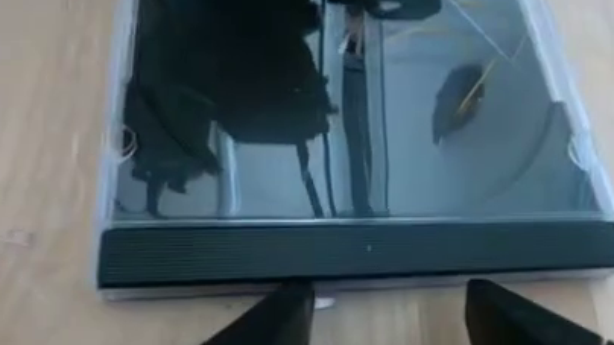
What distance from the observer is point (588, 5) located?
0.511 feet

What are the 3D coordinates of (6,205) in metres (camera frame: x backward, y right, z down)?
(-0.104, -0.060, 0.007)

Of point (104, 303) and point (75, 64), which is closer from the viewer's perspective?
point (104, 303)

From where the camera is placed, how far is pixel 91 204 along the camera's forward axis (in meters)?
0.106

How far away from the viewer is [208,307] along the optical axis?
3.90 inches

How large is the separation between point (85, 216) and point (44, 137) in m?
0.022

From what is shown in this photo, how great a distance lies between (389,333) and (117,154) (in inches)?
2.74

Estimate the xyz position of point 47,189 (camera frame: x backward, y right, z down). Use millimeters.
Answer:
(-107, -54, 4)

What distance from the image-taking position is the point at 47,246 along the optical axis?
101 mm

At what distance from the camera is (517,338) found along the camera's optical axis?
0.078 m

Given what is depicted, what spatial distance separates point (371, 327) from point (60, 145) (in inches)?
3.05

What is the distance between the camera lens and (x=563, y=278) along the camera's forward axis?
11.0cm

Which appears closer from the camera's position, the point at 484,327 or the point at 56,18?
the point at 484,327

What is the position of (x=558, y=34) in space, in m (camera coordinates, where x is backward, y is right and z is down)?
(-0.147, 0.076, -0.041)

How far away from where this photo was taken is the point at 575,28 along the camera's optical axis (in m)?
0.150

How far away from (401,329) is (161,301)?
0.049 meters

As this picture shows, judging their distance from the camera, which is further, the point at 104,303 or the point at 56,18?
the point at 56,18

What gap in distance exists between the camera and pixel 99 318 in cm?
9.5

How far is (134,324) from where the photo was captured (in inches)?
3.76

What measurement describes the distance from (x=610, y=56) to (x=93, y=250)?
15.0 centimetres

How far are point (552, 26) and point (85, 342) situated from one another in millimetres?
149
